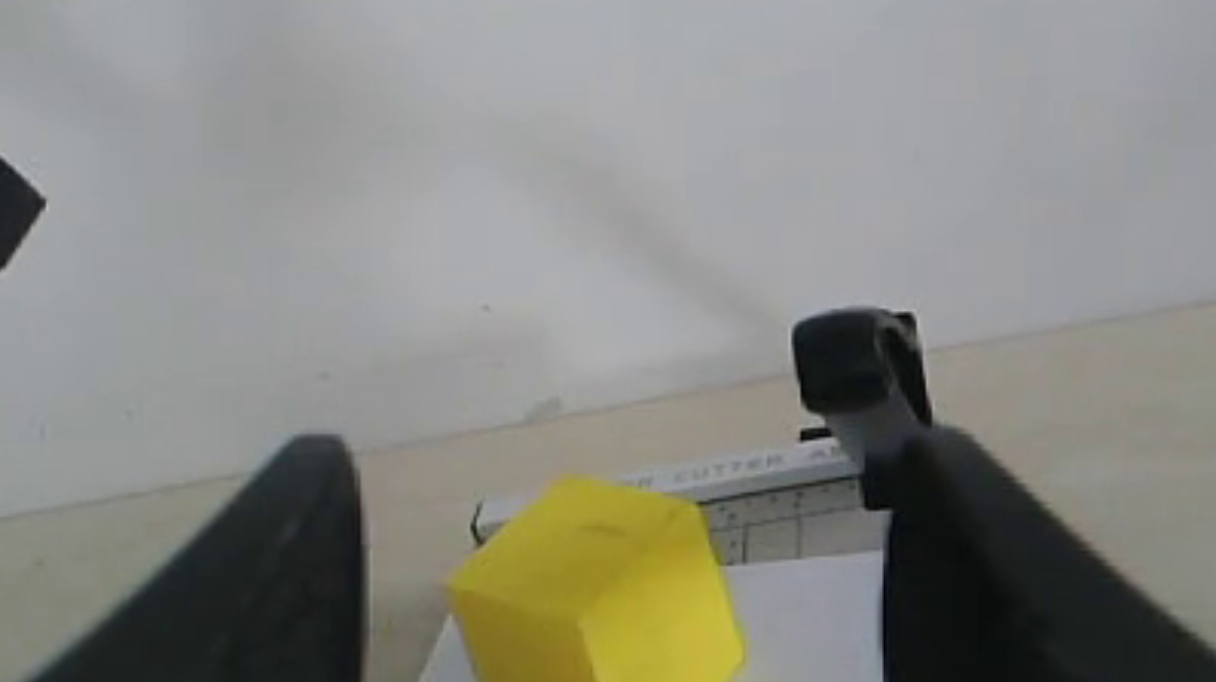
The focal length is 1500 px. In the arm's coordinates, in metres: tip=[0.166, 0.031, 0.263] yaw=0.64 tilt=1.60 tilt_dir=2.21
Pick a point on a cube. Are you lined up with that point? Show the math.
Cube: at (597, 625)
Spot straight below the gripper: below the picture
Gap right in the picture ≈ -0.064 m
Gap up in the picture ≈ 0.271 m
Picture right, in the arm's axes = (cos(yaw), sin(yaw)) = (cos(0.64), sin(0.64)) = (0.802, 0.597)
Picture up, in the arm's axes = (-sin(yaw), cos(yaw)) = (-0.597, 0.802)
Move = gap right × picture right + gap up × picture up = -0.064 × (0.802, 0.597) + 0.271 × (-0.597, 0.802) = (-0.213, 0.179) m
Target = tip + move = (0.166, 0.031) + (-0.213, 0.179) = (-0.047, 0.210) m
Length of the move = √((-0.213)² + 0.179²) = 0.278 m
Lined up (within 0.02 m)? 0.278 ≥ 0.02, so no
